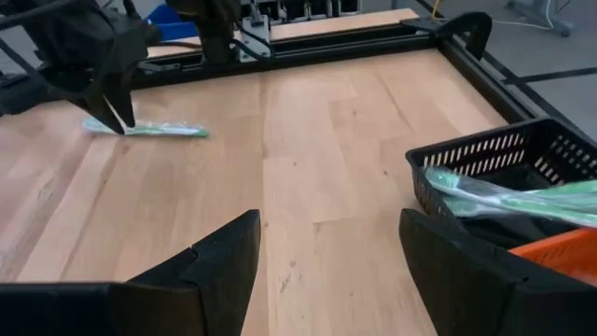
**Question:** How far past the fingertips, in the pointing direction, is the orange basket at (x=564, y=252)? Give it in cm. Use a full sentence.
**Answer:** In the gripper's forward direction, the gap from the tips to the orange basket at (x=564, y=252) measures 7.8 centimetres.

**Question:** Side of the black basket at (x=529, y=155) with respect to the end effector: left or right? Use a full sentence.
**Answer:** With respect to the fingers, the black basket at (x=529, y=155) is located on the right.

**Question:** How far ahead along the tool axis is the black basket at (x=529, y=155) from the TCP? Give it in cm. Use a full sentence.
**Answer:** The forward offset of the black basket at (x=529, y=155) from the gripper's fingertips along the tool axis is 19.2 centimetres.

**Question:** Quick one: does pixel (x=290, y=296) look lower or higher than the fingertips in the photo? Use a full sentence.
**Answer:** Pixel (x=290, y=296) is lower in the photo.

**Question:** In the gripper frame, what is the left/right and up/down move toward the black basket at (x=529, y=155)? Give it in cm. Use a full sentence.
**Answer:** The in-plane displacement from the gripper axis to the black basket at (x=529, y=155) amounts to 22.1 centimetres right and 3.7 centimetres down.

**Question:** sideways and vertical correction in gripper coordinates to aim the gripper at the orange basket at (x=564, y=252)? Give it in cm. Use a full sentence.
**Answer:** The in-plane displacement from the gripper axis to the orange basket at (x=564, y=252) amounts to 17.3 centimetres right and 7.0 centimetres down.

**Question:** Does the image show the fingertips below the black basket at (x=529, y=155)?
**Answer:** Yes.

